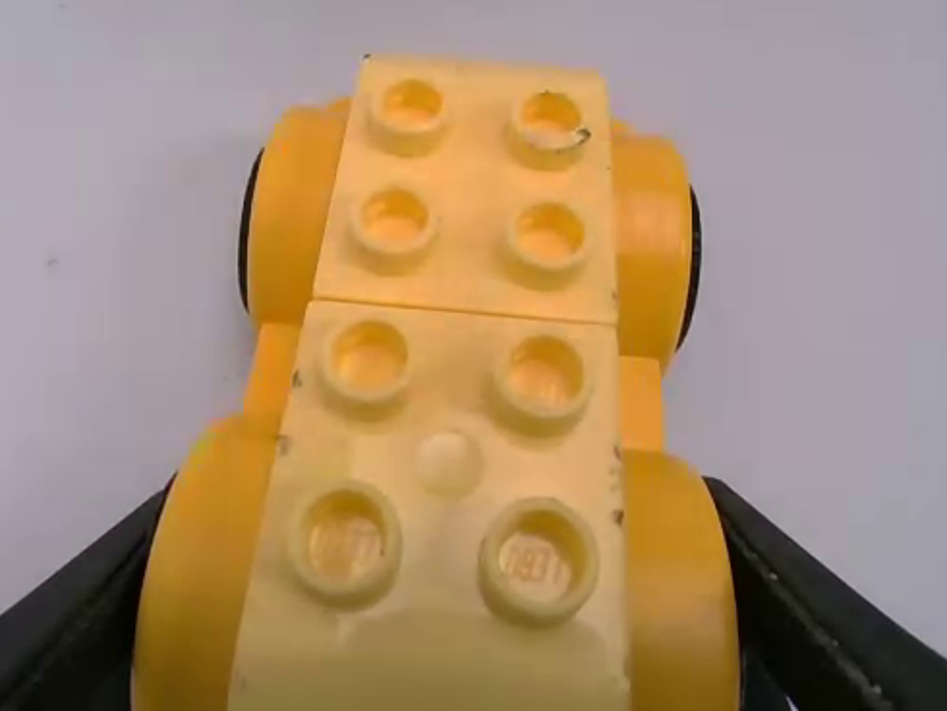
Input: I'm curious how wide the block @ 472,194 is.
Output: It's about 3.1 centimetres across.
